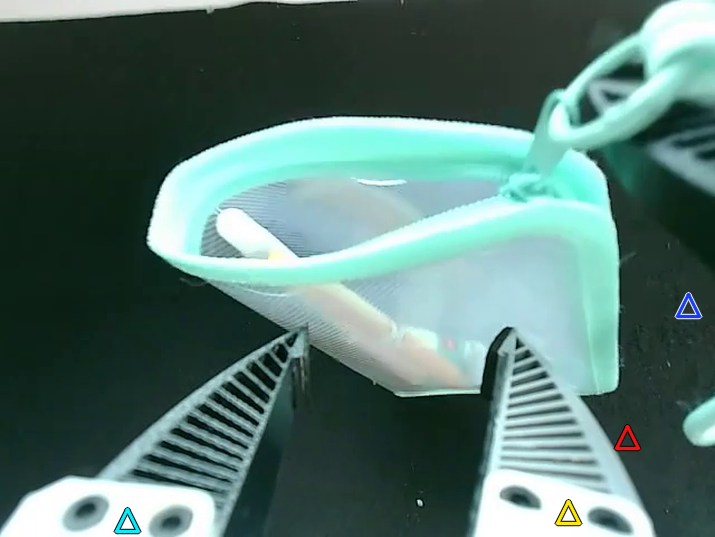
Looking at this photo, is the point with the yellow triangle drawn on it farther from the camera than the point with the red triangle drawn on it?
no
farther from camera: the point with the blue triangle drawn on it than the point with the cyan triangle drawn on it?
yes
